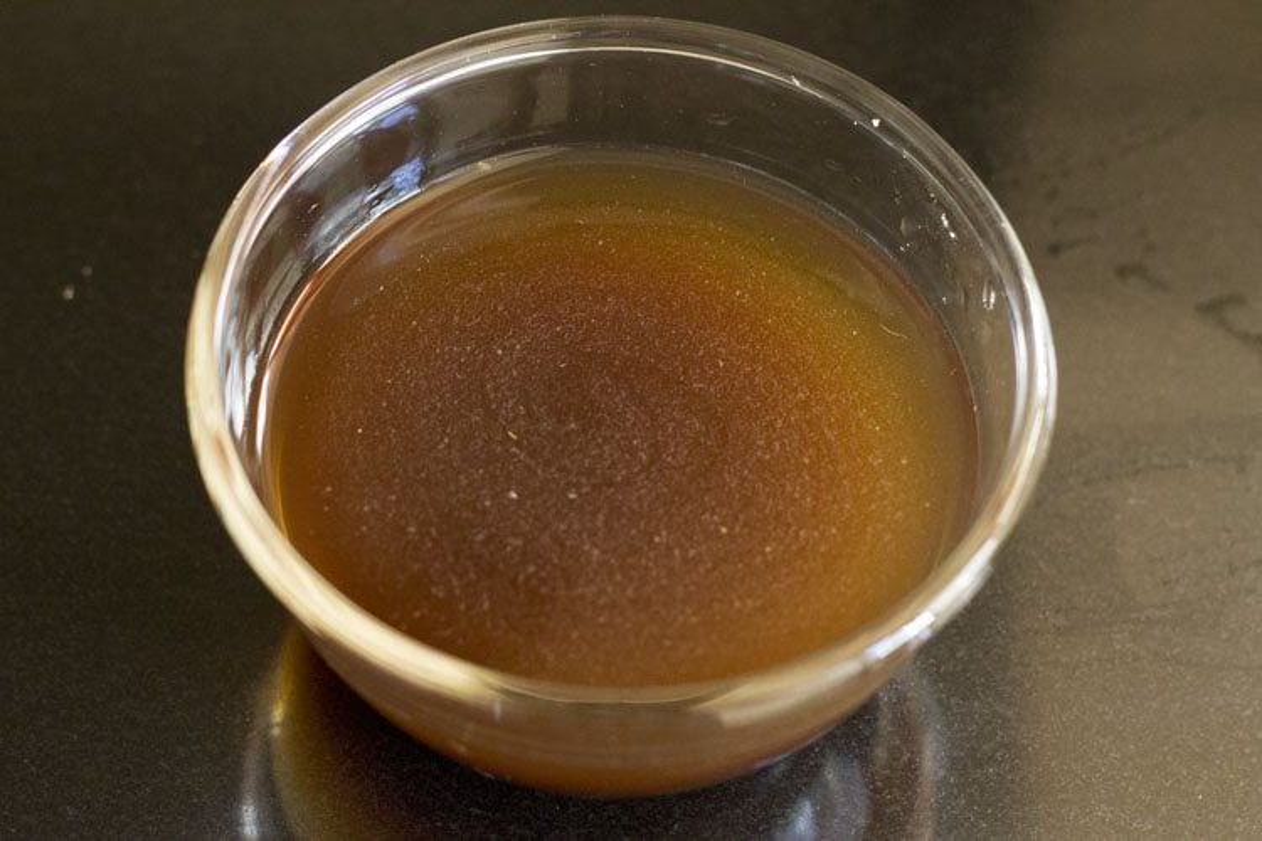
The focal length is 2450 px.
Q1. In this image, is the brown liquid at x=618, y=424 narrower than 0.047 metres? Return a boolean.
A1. False

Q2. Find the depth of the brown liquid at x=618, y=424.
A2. 0.361 metres

